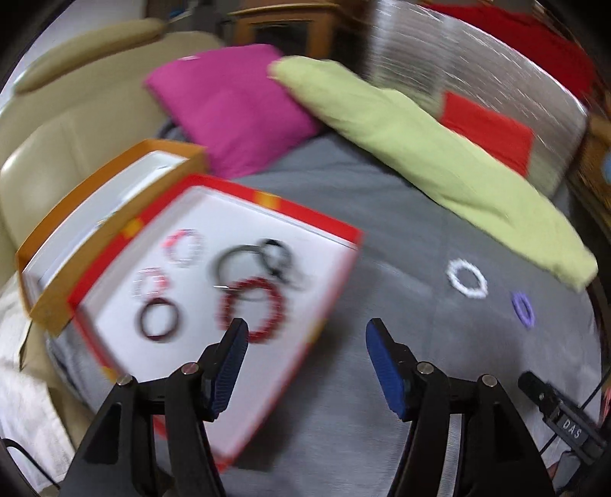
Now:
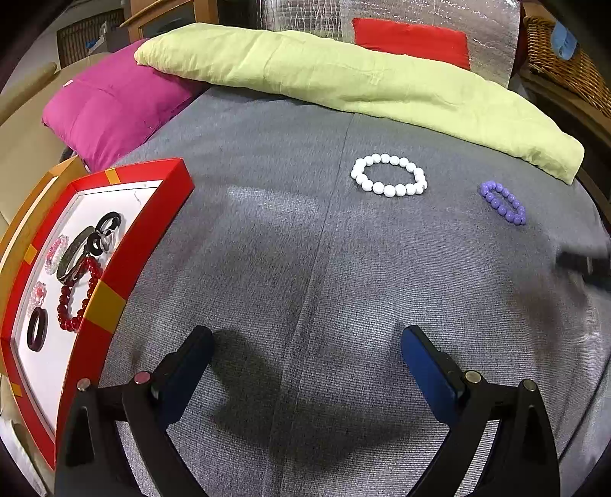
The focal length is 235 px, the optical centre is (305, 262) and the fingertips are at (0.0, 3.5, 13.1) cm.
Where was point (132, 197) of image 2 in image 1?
[290, 231]
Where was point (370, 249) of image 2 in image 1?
[455, 328]
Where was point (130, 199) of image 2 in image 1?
[287, 231]
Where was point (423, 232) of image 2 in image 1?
[480, 323]
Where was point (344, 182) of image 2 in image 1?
[443, 278]
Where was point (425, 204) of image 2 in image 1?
[483, 304]
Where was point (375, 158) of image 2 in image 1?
[460, 263]
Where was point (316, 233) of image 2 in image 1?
[430, 311]
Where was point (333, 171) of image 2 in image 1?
[436, 266]
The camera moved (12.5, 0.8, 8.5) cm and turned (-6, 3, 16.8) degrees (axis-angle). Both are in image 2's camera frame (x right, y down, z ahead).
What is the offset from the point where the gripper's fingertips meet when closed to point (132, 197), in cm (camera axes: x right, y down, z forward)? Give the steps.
Match in image 1: (290, 231)
Lens distortion: too large to triangulate
Estimated depth ≈ 18.2 cm
Right of the camera ≈ -17.3 cm
Down from the camera ≈ -6.5 cm
Offset = (right, down, depth) − fingertips = (-17.3, -6.5, 18.2) − (0.0, 3.5, 13.1) = (-17.3, -10.0, 5.1) cm
If I closed now, would that point be between the fingertips? no
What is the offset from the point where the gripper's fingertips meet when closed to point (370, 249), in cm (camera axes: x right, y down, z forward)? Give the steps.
Match in image 1: (455, 328)
Lens distortion: too large to triangulate
Estimated depth ≈ 14.2 cm
Right of the camera = (x − centre x) × depth / focal length = (370 − 305) × 14.2 / 235 = 3.9 cm
Down from the camera = (y − centre y) × depth / focal length = (249 − 262) × 14.2 / 235 = -0.8 cm
Offset = (right, down, depth) − fingertips = (3.9, -0.8, 14.2) − (0.0, 3.5, 13.1) = (3.9, -4.3, 1.1) cm
If I closed now, would that point be between the fingertips? no
